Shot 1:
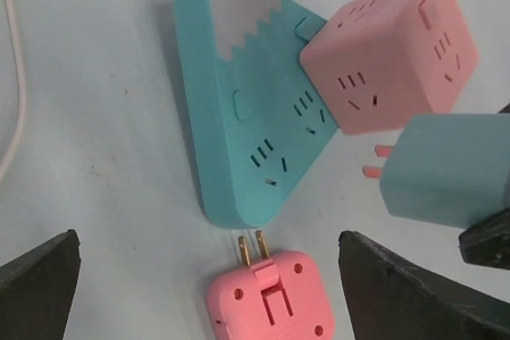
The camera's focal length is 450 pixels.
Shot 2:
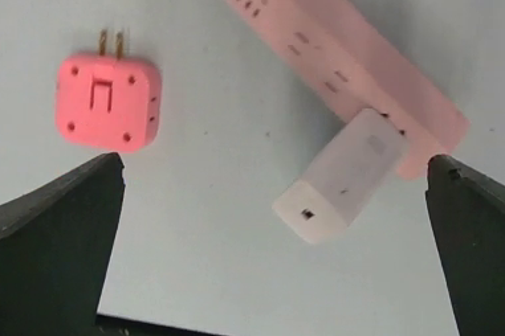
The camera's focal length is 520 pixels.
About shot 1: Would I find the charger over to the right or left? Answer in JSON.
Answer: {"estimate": "right"}
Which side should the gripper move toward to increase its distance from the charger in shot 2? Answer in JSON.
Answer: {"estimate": "left"}
